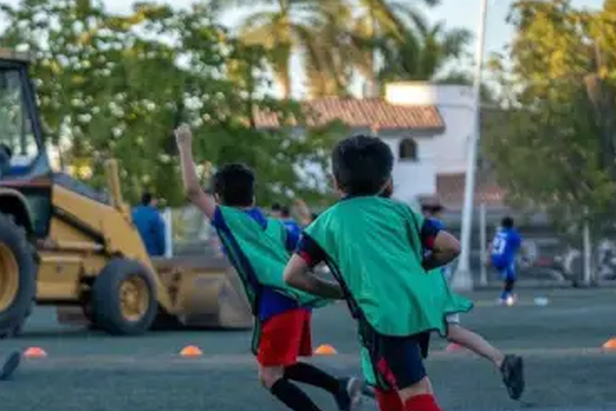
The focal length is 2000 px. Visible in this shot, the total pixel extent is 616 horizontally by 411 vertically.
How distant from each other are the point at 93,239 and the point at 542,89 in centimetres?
3651

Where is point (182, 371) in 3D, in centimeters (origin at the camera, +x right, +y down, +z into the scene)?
(-108, 143, 1721)

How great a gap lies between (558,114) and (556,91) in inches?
29.4

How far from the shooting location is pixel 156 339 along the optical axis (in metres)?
23.7

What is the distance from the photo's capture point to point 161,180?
46.2 m

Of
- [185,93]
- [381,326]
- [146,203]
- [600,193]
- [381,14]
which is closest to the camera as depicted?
[381,326]

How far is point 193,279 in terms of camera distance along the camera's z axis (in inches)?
1041

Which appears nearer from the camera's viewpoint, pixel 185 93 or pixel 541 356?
pixel 541 356

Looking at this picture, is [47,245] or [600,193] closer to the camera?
[47,245]

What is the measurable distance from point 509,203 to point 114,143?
60.8 feet

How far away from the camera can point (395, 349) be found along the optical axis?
8.20 meters

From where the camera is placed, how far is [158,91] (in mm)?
45070

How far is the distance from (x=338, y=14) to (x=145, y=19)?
22.9m

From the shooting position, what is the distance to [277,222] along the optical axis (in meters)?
11.1

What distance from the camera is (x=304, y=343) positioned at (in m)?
11.4

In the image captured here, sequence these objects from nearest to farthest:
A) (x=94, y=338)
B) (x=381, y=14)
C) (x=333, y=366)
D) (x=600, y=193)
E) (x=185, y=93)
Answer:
(x=333, y=366)
(x=94, y=338)
(x=185, y=93)
(x=600, y=193)
(x=381, y=14)

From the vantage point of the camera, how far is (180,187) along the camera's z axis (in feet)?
153

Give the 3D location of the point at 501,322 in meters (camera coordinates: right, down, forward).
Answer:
(2.61, 1.59, 27.33)

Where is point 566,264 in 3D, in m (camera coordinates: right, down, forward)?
(7.30, 1.67, 57.33)

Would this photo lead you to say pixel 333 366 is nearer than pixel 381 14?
Yes

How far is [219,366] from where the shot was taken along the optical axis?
1791 centimetres

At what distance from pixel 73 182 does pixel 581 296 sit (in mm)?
17034

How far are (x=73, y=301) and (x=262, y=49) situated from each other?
2359 cm
